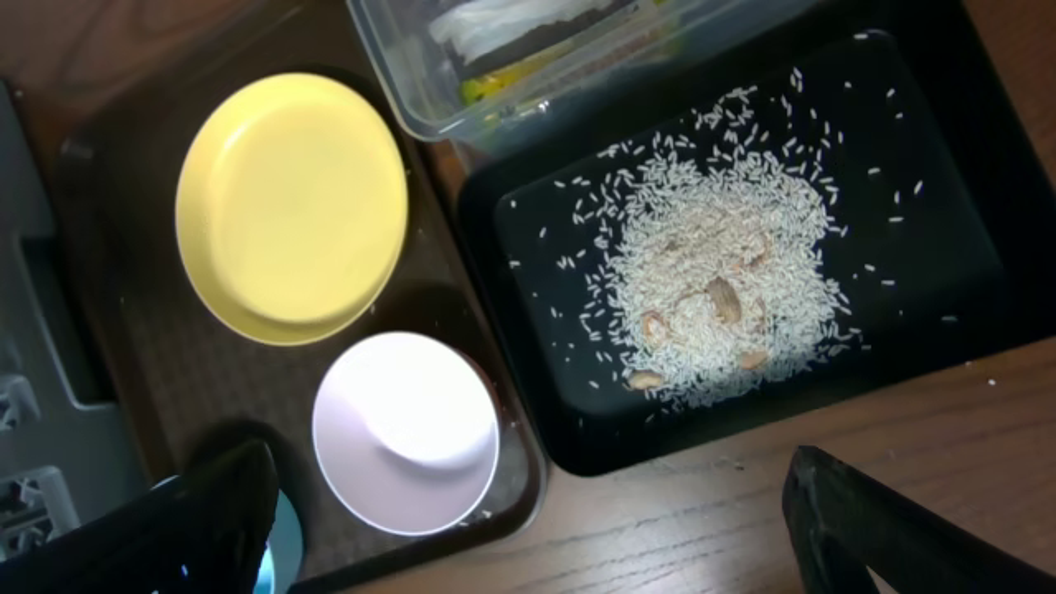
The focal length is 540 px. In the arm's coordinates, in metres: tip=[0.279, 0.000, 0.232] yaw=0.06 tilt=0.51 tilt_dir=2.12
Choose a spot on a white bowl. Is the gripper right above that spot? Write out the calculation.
White bowl: at (405, 419)
Spot straight below the gripper: (625, 359)
Offset right in the picture: about -0.146 m
Offset up in the picture: about -0.044 m
Picture right, in the arm's axes = (cos(yaw), sin(yaw)) = (cos(0.06), sin(0.06)) = (0.998, 0.060)
Picture up, in the arm's axes = (-sin(yaw), cos(yaw)) = (-0.060, 0.998)
Move = offset right * picture right + offset up * picture up = -0.146 * (0.998, 0.060) + (-0.044) * (-0.060, 0.998) = (-0.143, -0.053) m
New position = tip + move = (0.279, 0.000) + (-0.143, -0.053) = (0.136, -0.053) m
Length of the move = sqrt((-0.143)^2 + (-0.053)^2) = 0.153 m
Lined up (within 0.02 m)? 0.153 >= 0.02, so no
